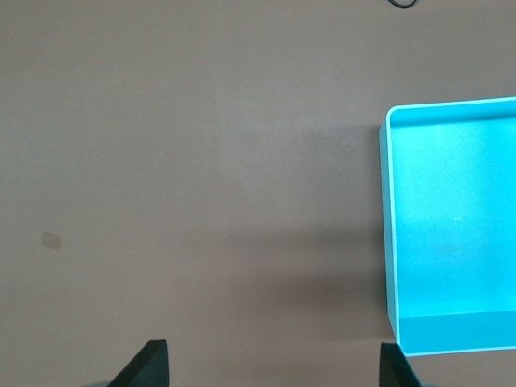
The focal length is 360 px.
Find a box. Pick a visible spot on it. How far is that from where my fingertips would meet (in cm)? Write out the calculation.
Where the fingertips would meet: pixel (277, 352), depth ≈ 16.4 cm
Box: pixel (480, 225), depth ≈ 54.4 cm
Forward = object depth - fingertip depth = 54.4 - 16.4 = 38.0 cm
Right of the fingertips ≈ 28.2 cm
Down from the fingertips ≈ -5.3 cm
Total distance = √(forward² + right² + down²) = √(38.0² + 28.2² + (-5.3)²) = 47.6 cm
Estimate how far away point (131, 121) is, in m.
0.54
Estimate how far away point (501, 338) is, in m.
0.48
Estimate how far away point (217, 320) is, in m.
0.58
